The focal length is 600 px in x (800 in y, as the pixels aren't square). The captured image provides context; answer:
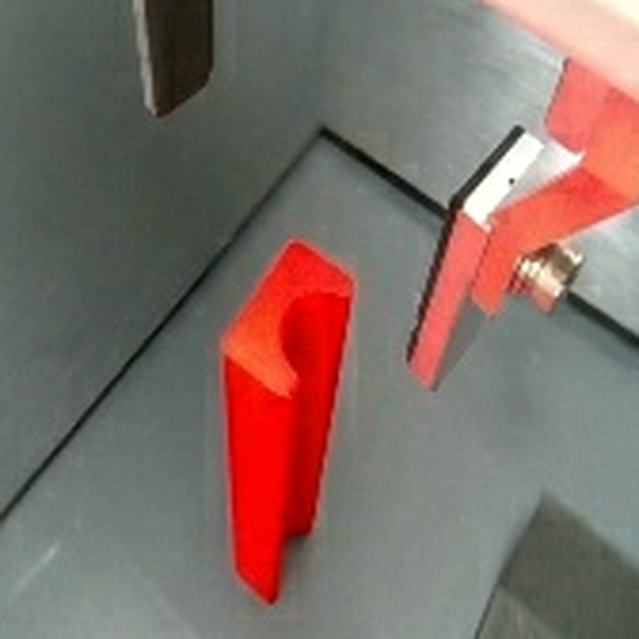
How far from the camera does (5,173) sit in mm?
279

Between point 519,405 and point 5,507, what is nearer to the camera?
point 5,507

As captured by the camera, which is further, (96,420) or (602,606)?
(96,420)

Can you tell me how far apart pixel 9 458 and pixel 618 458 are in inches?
12.55

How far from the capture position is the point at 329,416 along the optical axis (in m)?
0.230

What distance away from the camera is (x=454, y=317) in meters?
0.127

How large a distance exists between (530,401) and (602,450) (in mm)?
41

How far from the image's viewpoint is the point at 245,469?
0.205 metres

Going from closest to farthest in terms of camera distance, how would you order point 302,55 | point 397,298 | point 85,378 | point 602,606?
point 602,606, point 85,378, point 397,298, point 302,55

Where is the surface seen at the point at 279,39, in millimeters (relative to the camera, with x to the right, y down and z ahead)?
(-27, -139, 395)

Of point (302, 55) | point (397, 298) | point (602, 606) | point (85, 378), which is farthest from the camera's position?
point (302, 55)

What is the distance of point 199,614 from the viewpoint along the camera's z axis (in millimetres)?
278

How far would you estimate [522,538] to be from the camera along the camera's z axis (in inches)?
11.28

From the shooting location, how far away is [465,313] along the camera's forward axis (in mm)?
128

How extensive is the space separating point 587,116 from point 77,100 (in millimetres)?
272

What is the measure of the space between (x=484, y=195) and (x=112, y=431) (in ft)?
0.835

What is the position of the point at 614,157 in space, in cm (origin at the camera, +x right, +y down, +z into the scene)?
(4.4, -1.8, 9.5)

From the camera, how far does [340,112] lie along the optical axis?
0.418 m

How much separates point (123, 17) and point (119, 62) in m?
0.020

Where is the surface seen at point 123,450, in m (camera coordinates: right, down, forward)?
(-0.105, 0.053, 0.310)

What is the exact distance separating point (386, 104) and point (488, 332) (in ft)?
0.437

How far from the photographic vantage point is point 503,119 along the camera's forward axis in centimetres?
38.2

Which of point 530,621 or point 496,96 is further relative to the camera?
point 496,96
